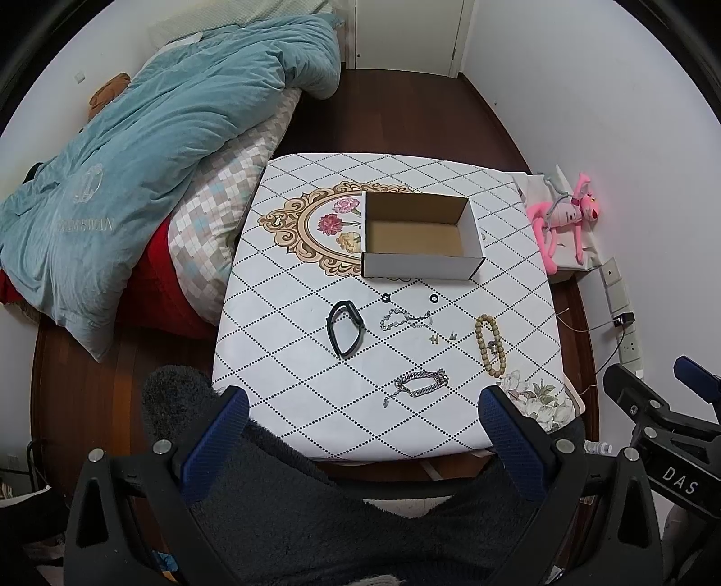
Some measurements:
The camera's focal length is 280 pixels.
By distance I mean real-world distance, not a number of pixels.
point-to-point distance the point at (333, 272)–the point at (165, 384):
31 cm.
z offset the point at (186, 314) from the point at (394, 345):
12 cm.
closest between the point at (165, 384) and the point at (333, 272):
The point at (165, 384).
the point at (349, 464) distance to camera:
35 cm.
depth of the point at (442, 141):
127 cm.
